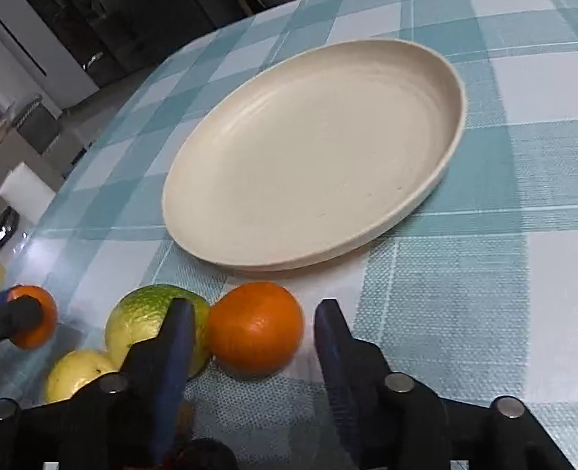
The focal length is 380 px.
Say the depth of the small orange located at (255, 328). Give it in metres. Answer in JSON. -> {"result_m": 0.145}
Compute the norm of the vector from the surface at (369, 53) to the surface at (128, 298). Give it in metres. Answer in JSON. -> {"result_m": 0.233}
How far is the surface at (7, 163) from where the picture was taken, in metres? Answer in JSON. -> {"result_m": 0.990}
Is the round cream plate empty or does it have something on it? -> It is empty.
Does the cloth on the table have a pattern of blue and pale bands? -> Yes, the cloth has blue and pale bands.
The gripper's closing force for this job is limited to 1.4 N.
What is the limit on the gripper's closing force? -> 1.4 N
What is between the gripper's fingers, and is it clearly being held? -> A small round orange fruit is between the open fingers, but there is a gap on the right side, so it does not look firmly held.
